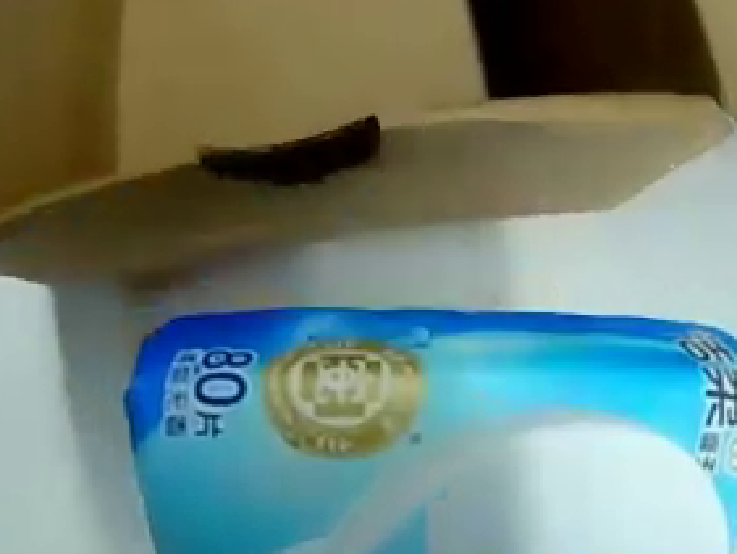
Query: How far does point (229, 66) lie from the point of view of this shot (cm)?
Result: Estimated at 17.8 centimetres.
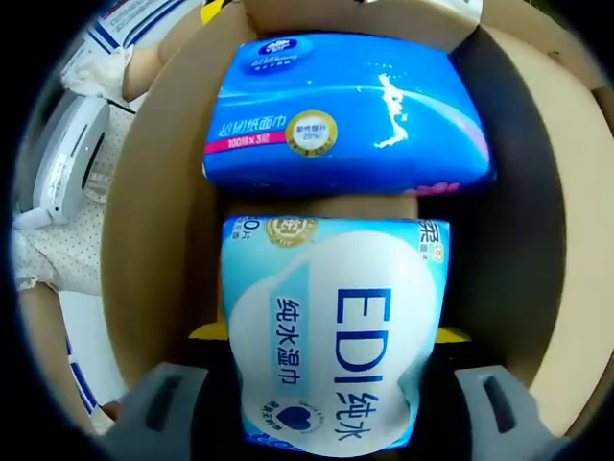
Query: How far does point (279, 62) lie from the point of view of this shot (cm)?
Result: Estimated at 6.7 centimetres.
